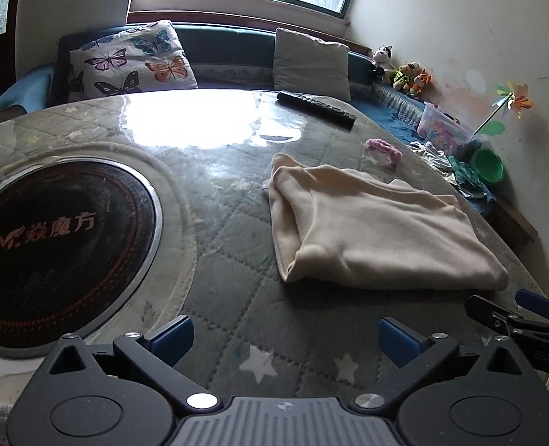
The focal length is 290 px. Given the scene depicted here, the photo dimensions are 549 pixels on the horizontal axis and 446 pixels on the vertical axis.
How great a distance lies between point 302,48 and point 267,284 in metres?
1.890

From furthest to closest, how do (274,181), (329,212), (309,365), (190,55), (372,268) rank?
(190,55) > (274,181) > (329,212) > (372,268) > (309,365)

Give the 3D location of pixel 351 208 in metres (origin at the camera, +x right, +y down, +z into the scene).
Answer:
(0.074, -0.014, 0.274)

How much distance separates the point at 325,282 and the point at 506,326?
0.484 ft

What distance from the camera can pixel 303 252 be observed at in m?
0.200

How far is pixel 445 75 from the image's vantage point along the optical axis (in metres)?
1.644

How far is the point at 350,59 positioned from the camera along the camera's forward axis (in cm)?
189.0

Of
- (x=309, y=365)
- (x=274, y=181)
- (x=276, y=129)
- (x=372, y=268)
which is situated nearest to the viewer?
(x=309, y=365)

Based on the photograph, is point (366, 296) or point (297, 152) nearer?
point (366, 296)

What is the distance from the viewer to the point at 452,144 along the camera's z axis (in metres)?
1.479

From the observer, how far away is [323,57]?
5.640ft

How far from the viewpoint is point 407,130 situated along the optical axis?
1.701 metres

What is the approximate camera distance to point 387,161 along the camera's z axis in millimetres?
451

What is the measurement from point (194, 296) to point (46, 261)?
0.445ft

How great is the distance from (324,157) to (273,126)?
10.4 cm

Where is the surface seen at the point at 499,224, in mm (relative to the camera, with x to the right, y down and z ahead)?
(1324, -25, 1319)

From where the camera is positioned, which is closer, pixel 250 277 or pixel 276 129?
pixel 250 277

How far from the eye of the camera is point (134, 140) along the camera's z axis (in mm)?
332

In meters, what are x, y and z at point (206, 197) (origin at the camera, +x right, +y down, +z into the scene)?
(-0.065, -0.025, 0.272)

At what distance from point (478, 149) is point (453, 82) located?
0.580 metres

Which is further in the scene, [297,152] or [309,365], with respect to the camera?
[297,152]

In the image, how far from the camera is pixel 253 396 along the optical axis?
0.150 m

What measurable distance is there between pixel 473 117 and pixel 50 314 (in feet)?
7.194
